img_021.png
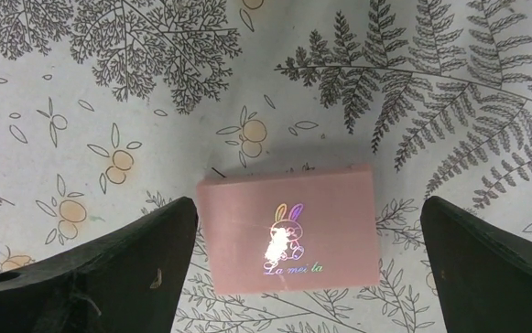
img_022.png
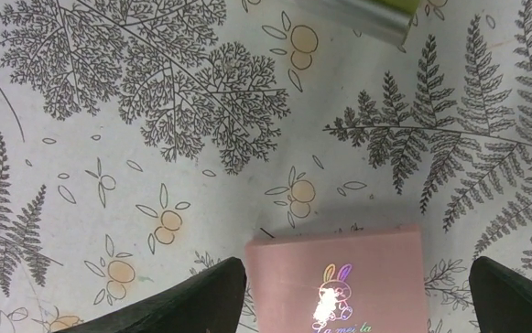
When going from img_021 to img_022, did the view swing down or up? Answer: up
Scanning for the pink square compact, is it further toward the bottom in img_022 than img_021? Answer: yes
